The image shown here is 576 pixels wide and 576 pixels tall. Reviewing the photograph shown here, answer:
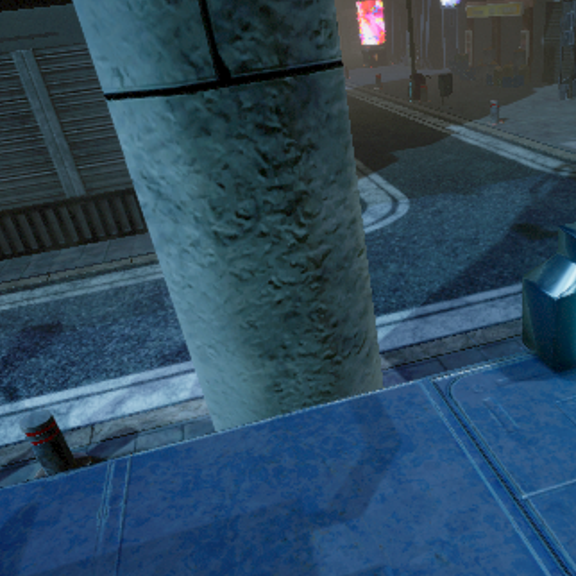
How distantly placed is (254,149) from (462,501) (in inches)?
49.2

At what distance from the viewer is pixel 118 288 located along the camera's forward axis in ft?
28.9

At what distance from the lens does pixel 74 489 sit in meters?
1.65

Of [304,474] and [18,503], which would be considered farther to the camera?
[18,503]

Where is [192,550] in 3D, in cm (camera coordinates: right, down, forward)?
(-22, 63, 135)

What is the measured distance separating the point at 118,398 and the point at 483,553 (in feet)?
17.4

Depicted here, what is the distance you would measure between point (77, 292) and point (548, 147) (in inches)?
387

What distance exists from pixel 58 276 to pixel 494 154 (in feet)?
29.5

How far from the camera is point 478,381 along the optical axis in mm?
1722

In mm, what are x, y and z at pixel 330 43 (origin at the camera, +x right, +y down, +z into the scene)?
(155, -772, 1962)

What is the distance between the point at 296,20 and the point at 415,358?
4183 millimetres

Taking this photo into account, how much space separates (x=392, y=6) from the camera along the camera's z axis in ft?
110

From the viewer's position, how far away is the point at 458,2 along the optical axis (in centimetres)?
2620

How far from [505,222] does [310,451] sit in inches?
311

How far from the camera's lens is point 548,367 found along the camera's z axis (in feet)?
5.63

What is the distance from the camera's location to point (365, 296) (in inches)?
91.1

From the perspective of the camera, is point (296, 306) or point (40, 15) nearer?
point (296, 306)

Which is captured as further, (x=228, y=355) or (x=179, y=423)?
(x=179, y=423)

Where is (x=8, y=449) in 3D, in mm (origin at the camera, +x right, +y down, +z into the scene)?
(-2463, 1501, 5502)

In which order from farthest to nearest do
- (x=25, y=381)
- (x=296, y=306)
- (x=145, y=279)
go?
1. (x=145, y=279)
2. (x=25, y=381)
3. (x=296, y=306)

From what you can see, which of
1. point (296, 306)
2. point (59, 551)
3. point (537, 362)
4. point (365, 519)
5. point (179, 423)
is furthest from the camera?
point (179, 423)

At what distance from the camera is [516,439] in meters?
1.45

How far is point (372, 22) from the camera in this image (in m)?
37.7
